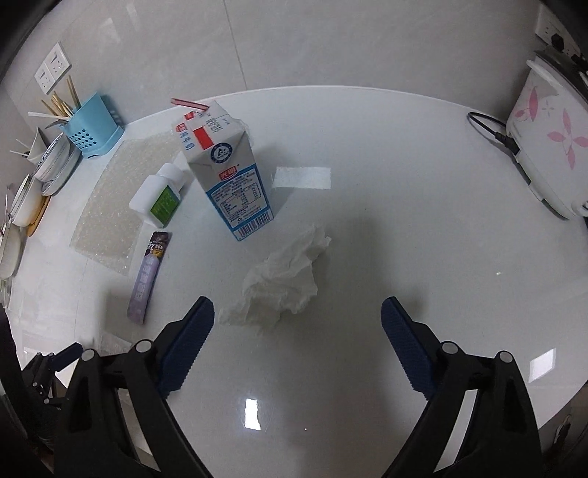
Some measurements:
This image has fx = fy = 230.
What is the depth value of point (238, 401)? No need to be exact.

Approximately 15cm.

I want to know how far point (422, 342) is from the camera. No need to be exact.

7cm from the camera.

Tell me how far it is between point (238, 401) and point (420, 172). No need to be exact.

Straight line: 29cm.

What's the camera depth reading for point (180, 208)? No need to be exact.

Its depth is about 23cm.

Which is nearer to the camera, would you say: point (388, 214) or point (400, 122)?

Point (388, 214) is closest.

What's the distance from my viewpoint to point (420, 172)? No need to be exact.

It's roughly 23cm from the lens.

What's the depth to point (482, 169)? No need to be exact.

I'd say 22cm.

